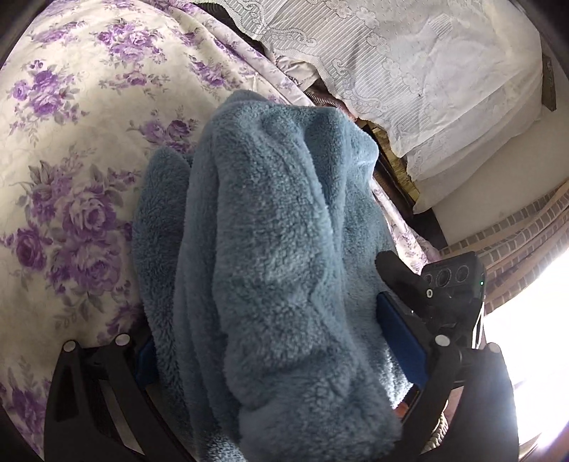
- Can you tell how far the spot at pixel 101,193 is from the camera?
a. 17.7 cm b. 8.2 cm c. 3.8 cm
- b
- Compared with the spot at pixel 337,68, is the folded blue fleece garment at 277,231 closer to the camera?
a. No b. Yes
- b
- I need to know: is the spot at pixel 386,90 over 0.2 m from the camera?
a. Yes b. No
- a
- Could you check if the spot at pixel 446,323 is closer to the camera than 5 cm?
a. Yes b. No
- b
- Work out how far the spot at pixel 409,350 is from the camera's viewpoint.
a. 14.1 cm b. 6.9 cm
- b
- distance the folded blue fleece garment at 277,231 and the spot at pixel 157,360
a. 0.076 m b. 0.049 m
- a
